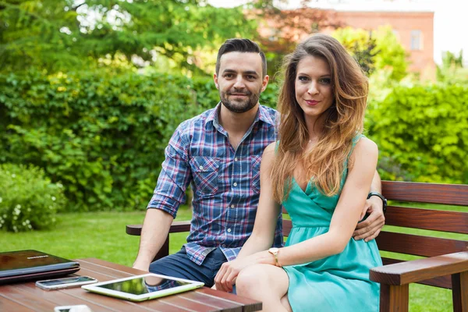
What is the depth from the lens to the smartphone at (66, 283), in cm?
204.9
